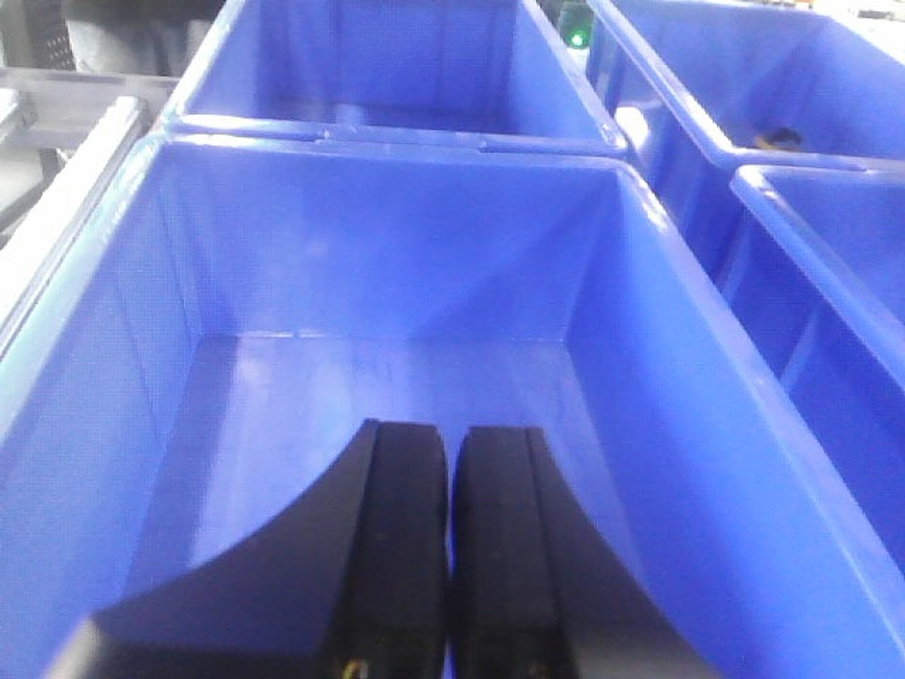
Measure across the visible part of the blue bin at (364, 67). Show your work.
Actual size ≈ 34.0 cm
Endpoints: (196, 58), (585, 79)
Size in pixels = √((585 − 196)² + (79 − 58)²) = 390 px
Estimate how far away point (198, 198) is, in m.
0.490
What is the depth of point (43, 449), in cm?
29.9
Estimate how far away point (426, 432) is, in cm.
11.0
